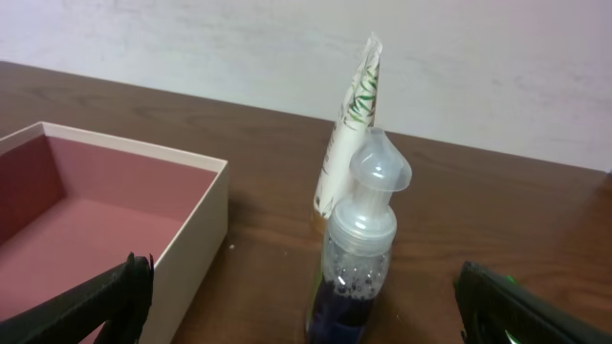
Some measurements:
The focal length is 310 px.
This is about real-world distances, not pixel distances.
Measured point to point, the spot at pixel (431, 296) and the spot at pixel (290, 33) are 43.5 cm apart.
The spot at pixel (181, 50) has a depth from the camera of 55.5 cm.
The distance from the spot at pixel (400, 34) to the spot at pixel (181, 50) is 37.9 cm.
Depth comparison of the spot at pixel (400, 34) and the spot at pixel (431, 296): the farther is the spot at pixel (400, 34).
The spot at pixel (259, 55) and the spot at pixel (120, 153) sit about 32.7 cm from each other.
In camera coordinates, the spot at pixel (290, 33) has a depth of 51.4 cm.
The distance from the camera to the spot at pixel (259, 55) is 54.1 cm.
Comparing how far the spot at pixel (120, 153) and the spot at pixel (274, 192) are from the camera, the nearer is the spot at pixel (120, 153).
